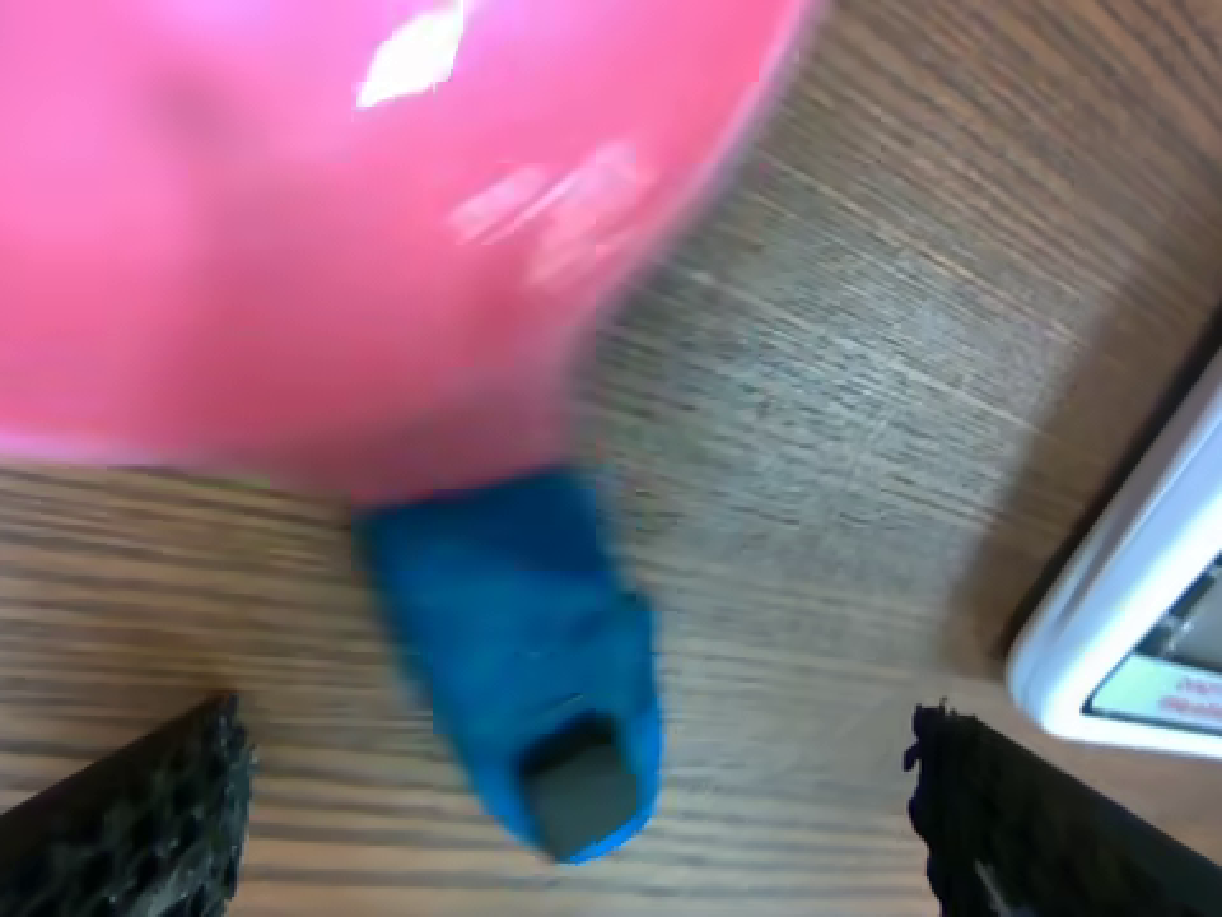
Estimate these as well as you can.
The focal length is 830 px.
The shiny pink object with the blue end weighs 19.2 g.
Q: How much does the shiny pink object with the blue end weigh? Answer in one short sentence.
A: It weighs 19.2 g.
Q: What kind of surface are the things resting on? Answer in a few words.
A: A brown wood-grain surface
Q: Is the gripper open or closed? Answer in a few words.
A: Open, with fingers apart
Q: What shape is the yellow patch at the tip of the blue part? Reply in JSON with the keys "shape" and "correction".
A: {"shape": "roughly square", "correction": "the patch is dark grey or black, not yellow"}
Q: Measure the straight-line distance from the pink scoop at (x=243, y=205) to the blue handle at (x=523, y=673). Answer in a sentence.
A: The estimated distance from the blue handle at (x=523, y=673) to the pink scoop at (x=243, y=205) is 2 in.
